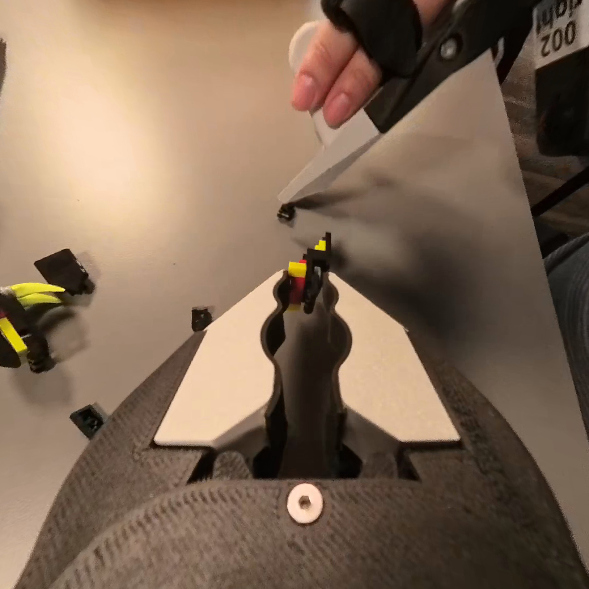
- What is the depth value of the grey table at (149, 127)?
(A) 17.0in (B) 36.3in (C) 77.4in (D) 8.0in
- (D) 8.0in
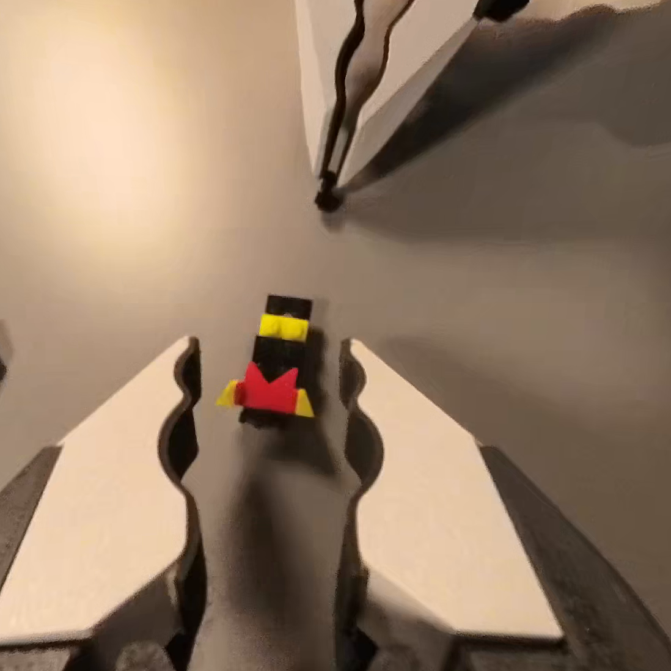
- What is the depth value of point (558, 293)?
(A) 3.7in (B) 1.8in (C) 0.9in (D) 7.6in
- (D) 7.6in
